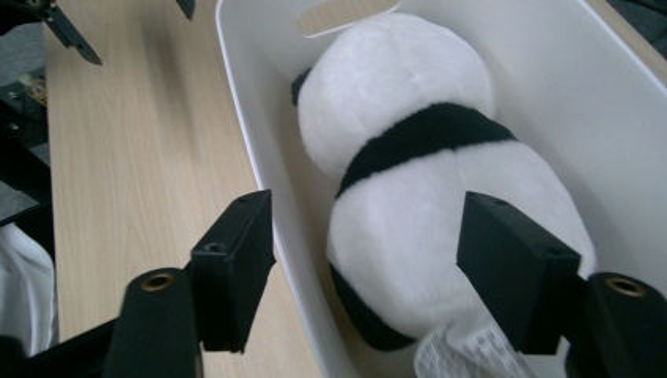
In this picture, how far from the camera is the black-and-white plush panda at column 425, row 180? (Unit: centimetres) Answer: 17.4 centimetres.
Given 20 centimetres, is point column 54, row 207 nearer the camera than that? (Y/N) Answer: N.
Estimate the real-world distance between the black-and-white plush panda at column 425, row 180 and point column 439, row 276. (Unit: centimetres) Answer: 4.8 centimetres.
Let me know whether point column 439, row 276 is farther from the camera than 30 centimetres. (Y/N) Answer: N.
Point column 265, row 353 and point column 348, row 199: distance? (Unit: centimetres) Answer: 15.1 centimetres.
